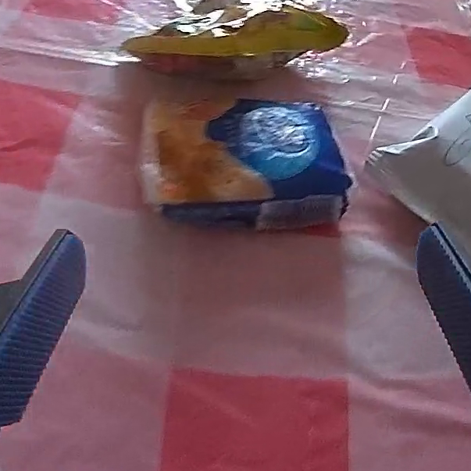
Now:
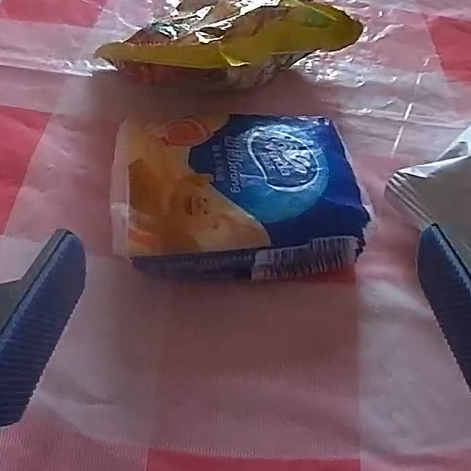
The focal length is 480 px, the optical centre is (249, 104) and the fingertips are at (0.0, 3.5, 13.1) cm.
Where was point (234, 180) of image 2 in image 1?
[244, 146]
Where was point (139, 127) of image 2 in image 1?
[163, 106]
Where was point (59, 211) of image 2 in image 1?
[92, 175]
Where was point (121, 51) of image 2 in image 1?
[147, 42]
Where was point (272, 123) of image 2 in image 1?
[273, 105]
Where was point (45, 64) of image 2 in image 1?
[74, 54]
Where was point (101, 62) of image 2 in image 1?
[125, 54]
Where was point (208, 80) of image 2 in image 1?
[221, 69]
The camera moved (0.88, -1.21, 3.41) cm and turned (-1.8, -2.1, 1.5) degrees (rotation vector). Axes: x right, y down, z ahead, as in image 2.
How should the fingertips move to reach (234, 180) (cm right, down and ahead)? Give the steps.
Match in image 1: (244, 146)
Lens distortion: small
Without the rotation = (244, 146) rotated by (1.8, 2.1, -1.5) degrees = (262, 131)
Shift in y = 131 - 180 = -49 px
Pixels from centre = 131 - 104 = 27 px
Depth = (focal length * move down - pixels from centre * move ahead) / shift = (480 * (-1.21) - 27 * 3.41) / (-49) = (-580.8 - 92.07) / (-49) = -672.87 / (-49) = 13.7 cm
Right of the camera = (x - centre x) * depth / focal length = (234 - 249) * 13.7 / 480 = -0.4 cm
Down from the camera = (y - centre y) * depth / focal length = (180 - 104) * 13.7 / 480 = 2.2 cm
From the fingertips = (right, down, depth) - fingertips = (-0.4, 2.2, 13.7) - (0.0, 3.5, 13.1) = (-0.4, -1.3, 0.6) cm
Between the fingers? maybe
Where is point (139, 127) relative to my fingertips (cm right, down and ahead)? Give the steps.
Match in image 1: (163, 106)
Lens distortion: small
Without the rotation = (163, 106) rotated by (1.8, 2.1, -1.5) degrees = (181, 93)
Shift in x = 181 - 139 = 42 px
Pixels from centre = 181 - 249 = -68 px
Depth = (focal length * move right - pixels from centre * move ahead) / shift = (480 * 0.88 - (-68) * 3.41) / 42 = (422.4 - (-231.88)) / 42 = 654.28 / 42 = 15.6 cm
Right of the camera = (x - centre x) * depth / focal length = (139 - 249) * 15.6 / 480 = -3.6 cm
Down from the camera = (y - centre y) * depth / focal length = (127 - 104) * 15.6 / 480 = 0.7 cm
From the fingertips = (right, down, depth) - fingertips = (-3.6, 0.7, 15.6) - (0.0, 3.5, 13.1) = (-3.6, -2.8, 2.5) cm
Between the fingers? no
